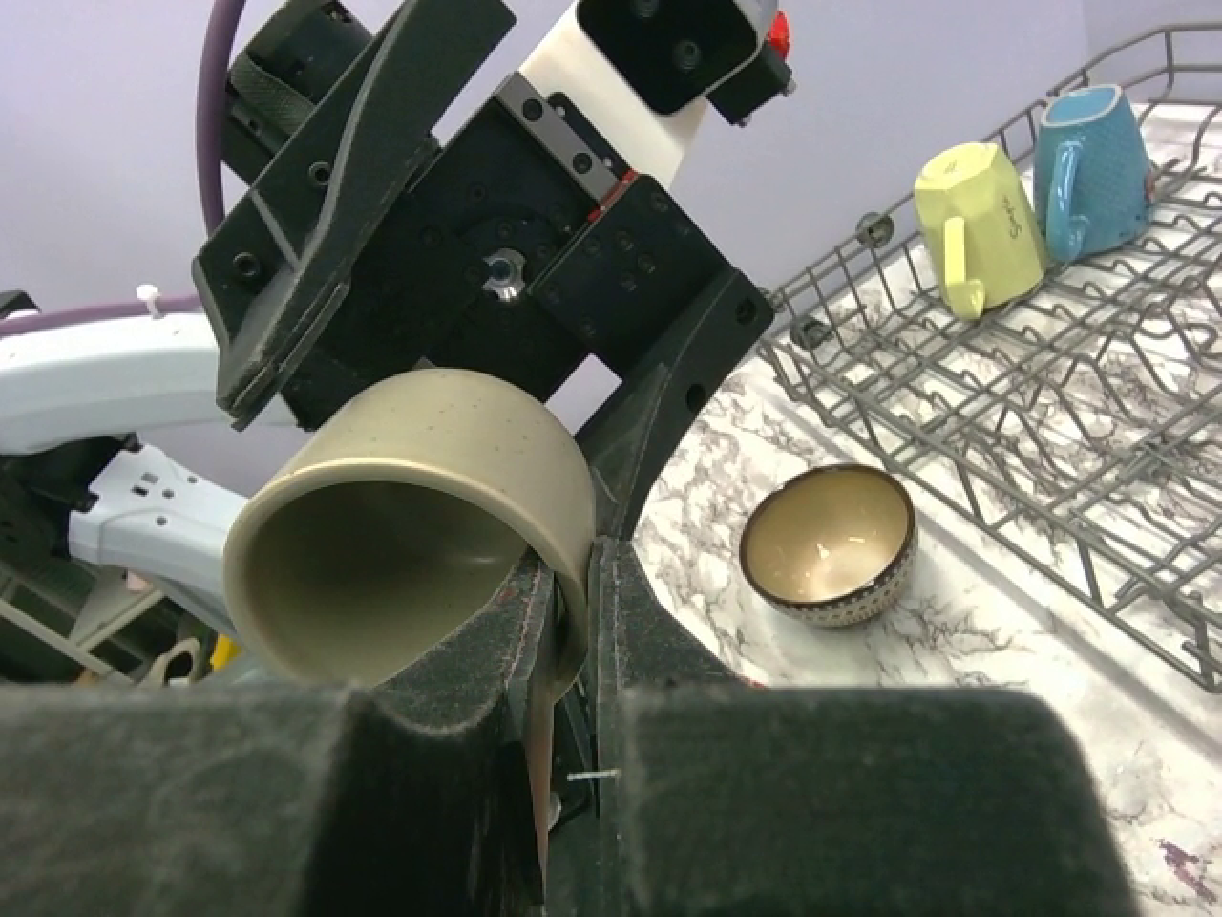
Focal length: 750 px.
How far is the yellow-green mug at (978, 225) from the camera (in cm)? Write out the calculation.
Actual span ~ 12.8 cm
Edge pixels: (952, 147), (1004, 303)
Span in the image = sqrt((1004 - 952)**2 + (303 - 147)**2) = 164 px
Depth = focal length * actual span / span in the image = 750 * 12.8 / 164 = 58.5 cm
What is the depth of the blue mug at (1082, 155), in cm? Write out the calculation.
Actual span ~ 12.0 cm
Edge pixels: (1064, 96), (1111, 247)
Span in the image = sqrt((1111 - 1064)**2 + (247 - 96)**2) = 158 px
Depth = focal length * actual span / span in the image = 750 * 12.0 / 158 = 57.0 cm
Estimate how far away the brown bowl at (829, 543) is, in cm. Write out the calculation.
Actual span ~ 11.2 cm
Edge pixels: (741, 545), (915, 545)
Span in the image = 915 - 741 = 174 px
Depth = focal length * actual span / span in the image = 750 * 11.2 / 174 = 48.3 cm
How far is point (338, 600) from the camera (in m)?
0.15
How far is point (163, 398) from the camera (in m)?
0.35
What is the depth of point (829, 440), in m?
0.61
